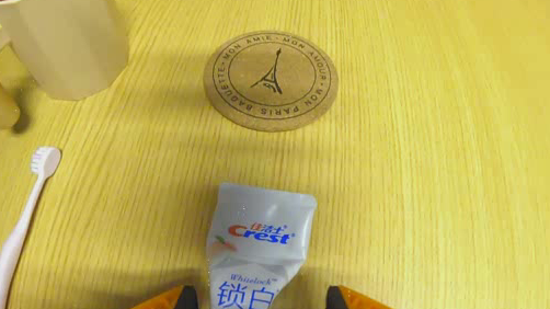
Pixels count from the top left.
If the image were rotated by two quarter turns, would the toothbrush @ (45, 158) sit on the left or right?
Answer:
right
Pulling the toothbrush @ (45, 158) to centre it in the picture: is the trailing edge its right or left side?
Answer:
left
